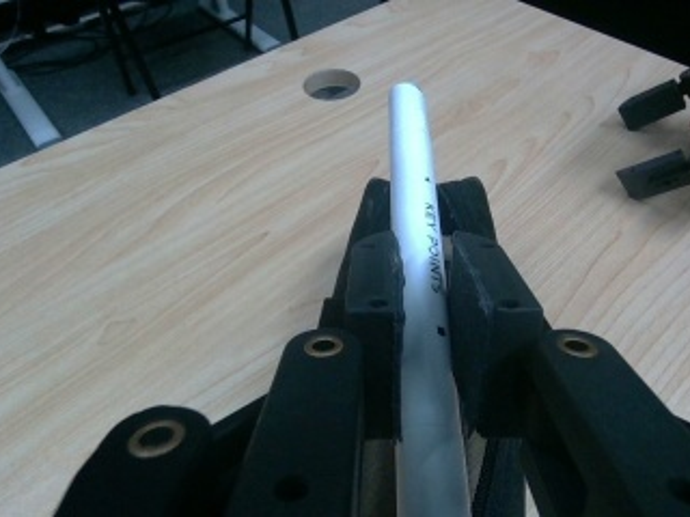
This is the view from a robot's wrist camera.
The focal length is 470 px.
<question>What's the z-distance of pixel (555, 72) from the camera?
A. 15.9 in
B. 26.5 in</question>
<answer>A</answer>
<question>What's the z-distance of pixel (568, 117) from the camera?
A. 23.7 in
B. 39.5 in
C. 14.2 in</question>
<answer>C</answer>
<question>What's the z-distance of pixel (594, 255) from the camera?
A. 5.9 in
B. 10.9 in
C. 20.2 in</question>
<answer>B</answer>
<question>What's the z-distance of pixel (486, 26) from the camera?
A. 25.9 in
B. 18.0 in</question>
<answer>B</answer>
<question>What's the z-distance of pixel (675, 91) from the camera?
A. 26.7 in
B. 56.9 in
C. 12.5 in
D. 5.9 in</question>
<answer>C</answer>
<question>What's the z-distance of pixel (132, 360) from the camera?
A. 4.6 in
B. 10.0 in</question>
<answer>B</answer>
